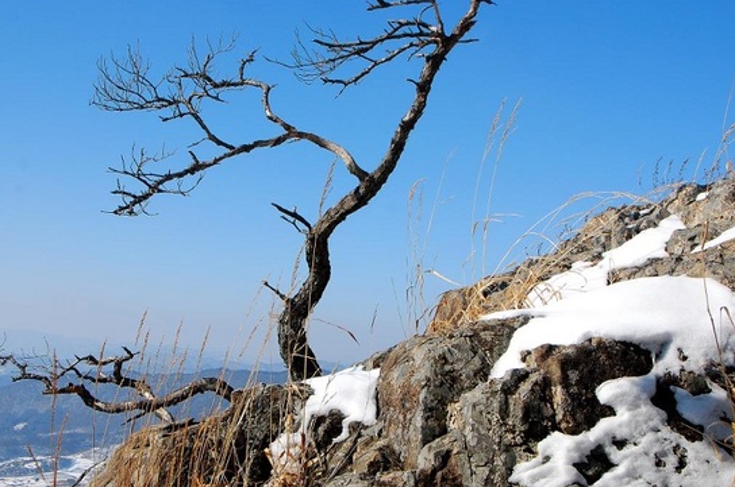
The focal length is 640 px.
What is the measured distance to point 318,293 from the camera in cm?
471

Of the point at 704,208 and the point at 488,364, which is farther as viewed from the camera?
the point at 704,208

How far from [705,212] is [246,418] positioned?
9.32ft

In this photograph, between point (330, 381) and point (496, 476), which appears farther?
point (330, 381)

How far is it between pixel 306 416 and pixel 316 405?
2.6 inches

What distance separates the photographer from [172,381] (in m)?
2.79

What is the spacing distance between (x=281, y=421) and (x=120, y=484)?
0.65 meters

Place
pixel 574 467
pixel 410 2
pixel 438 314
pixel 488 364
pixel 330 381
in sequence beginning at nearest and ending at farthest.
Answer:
pixel 574 467 < pixel 488 364 < pixel 330 381 < pixel 438 314 < pixel 410 2

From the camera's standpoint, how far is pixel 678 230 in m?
3.28

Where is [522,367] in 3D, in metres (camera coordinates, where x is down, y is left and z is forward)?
(0.40, -0.50, 2.10)

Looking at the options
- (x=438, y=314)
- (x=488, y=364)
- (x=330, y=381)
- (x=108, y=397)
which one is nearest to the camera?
(x=488, y=364)

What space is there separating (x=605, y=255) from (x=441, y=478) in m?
1.94

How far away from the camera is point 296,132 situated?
496 cm

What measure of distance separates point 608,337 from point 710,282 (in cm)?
50

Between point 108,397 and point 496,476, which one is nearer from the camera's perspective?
point 496,476

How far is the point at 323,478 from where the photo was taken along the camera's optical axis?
7.62 ft

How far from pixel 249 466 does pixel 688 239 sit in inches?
89.9

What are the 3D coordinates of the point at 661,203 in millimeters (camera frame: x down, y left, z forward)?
(-284, -2048, 4513)

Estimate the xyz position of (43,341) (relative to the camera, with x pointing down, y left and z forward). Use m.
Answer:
(0.51, 1.69, 3.26)

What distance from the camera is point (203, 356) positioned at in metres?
2.62

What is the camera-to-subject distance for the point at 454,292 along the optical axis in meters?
3.83

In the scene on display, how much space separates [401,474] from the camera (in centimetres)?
198

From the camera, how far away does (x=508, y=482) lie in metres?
1.85
